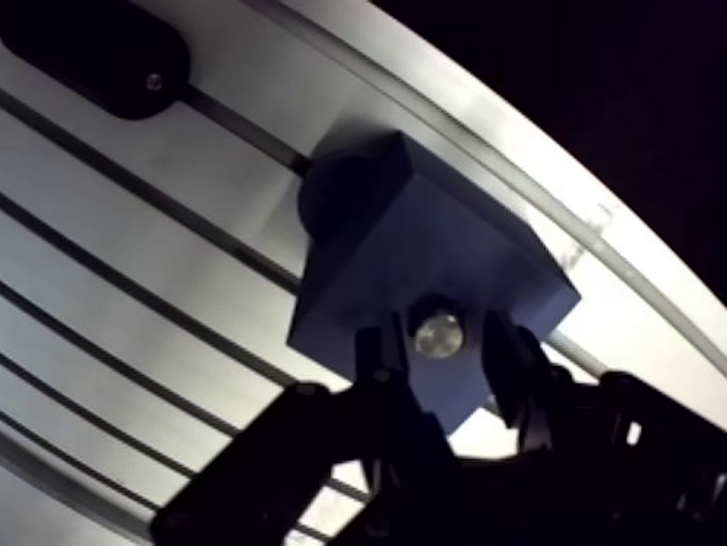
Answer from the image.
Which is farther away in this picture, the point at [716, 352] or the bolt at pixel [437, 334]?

The point at [716, 352] is further away.

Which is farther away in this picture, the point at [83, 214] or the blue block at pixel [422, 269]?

The point at [83, 214] is further away.

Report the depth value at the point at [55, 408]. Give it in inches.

The point at [55, 408] sits about 12 inches away.

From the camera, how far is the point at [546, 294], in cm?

Close to 18 centimetres.

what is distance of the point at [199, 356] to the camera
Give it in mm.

About 278 millimetres.

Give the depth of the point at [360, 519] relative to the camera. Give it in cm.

9 centimetres, roughly.

